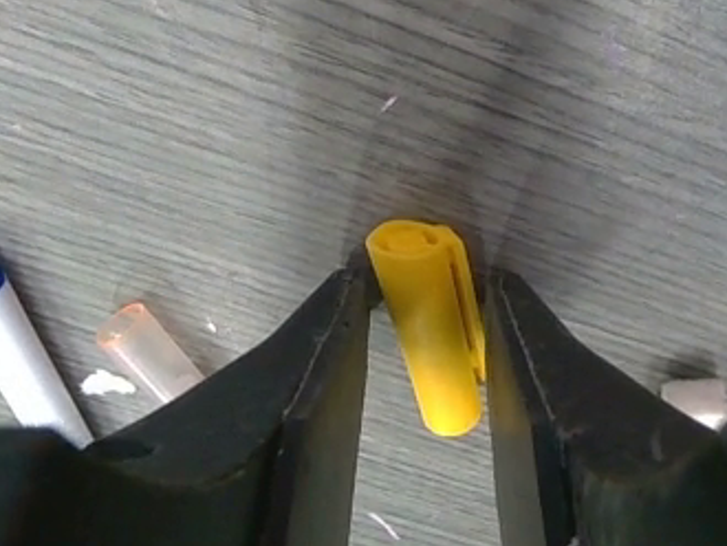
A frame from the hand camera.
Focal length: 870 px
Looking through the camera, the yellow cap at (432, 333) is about 14 cm away.
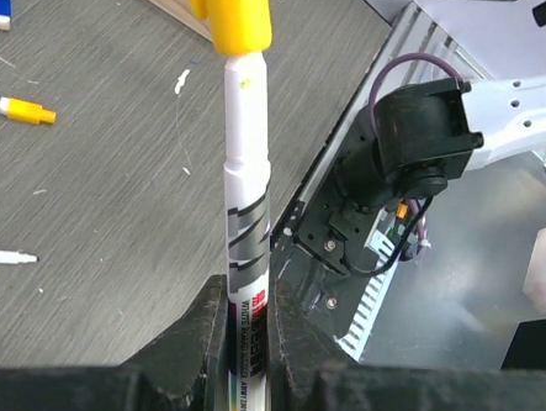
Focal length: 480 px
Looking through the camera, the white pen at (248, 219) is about 10 cm away.
